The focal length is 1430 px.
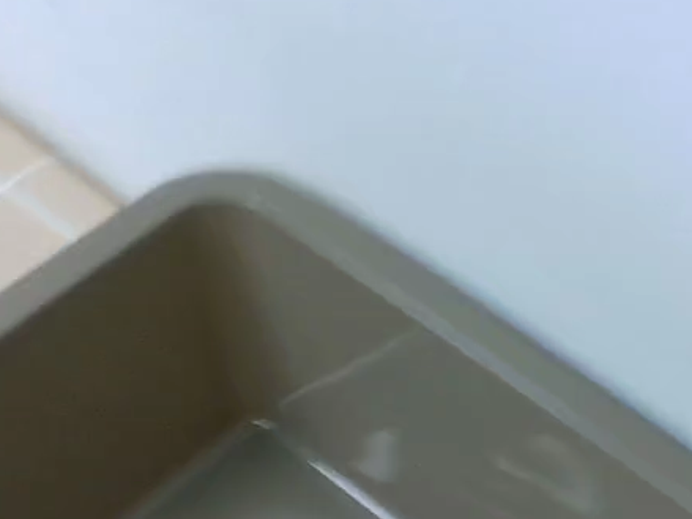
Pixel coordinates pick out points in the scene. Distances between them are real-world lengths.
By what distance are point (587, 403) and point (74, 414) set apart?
16.5 cm

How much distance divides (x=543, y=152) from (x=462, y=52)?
0.03 metres

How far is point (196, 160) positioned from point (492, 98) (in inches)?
7.29

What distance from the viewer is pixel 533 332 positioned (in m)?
0.42

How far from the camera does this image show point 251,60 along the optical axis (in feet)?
1.48

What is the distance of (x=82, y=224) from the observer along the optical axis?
0.57 meters

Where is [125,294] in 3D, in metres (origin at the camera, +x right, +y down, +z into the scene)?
(-0.068, 0.011, 0.451)

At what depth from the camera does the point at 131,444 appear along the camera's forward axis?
0.47 metres

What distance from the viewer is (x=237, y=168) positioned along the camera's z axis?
50.7 centimetres

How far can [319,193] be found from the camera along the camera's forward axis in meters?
0.47

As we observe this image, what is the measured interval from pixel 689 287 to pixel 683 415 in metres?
0.05

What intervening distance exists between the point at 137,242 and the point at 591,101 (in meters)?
0.16

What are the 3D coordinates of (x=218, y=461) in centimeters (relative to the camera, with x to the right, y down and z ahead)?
(-4.4, 7.0, 49.6)

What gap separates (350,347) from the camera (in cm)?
45.7

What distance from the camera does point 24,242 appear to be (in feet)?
1.88

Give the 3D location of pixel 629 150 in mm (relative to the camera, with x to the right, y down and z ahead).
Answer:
(67, -26, 338)

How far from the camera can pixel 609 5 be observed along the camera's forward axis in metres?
0.31

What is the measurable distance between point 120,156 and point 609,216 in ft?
0.88
